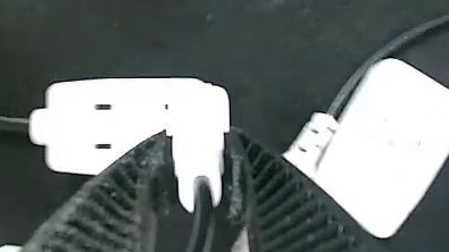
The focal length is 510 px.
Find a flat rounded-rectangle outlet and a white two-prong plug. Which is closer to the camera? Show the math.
Flat rounded-rectangle outlet: pixel (398, 145), depth ≈ 15.5 cm
White two-prong plug: pixel (197, 169), depth ≈ 12.9 cm
Comparison: 12.9 < 15.5
Closer: white two-prong plug
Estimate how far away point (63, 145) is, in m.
0.16
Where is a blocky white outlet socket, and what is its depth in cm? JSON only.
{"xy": [111, 124], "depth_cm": 15.2}
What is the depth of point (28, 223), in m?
0.17
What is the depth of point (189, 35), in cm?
18.0
